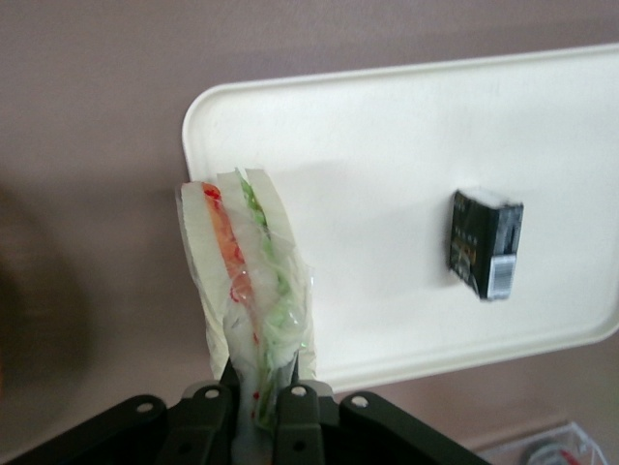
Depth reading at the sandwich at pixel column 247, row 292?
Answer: 5.6 inches
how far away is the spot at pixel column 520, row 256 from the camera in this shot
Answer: 13.1 inches
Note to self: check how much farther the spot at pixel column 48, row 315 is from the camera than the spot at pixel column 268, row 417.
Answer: 6.8 inches
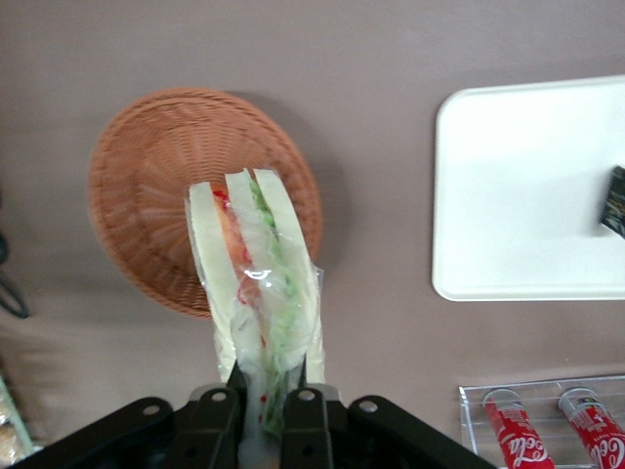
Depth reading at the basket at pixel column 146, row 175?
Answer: 19.5 inches
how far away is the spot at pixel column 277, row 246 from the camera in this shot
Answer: 6.1 inches
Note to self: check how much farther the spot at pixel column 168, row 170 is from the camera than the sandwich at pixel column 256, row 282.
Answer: 13.6 inches
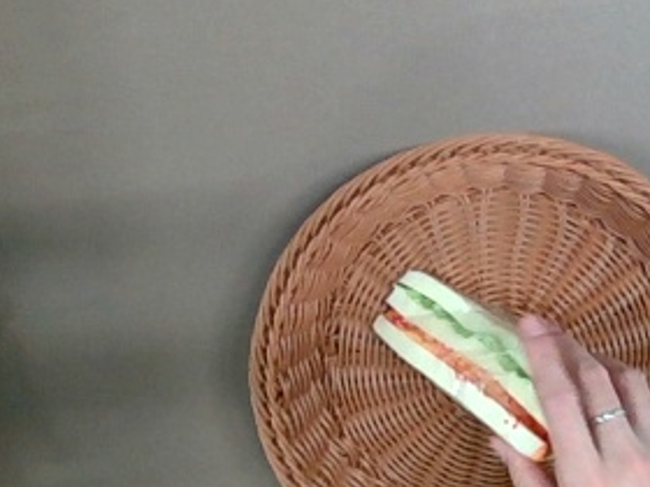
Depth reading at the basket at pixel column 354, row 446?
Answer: 23.2 inches
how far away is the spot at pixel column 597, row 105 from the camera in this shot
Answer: 21.2 inches
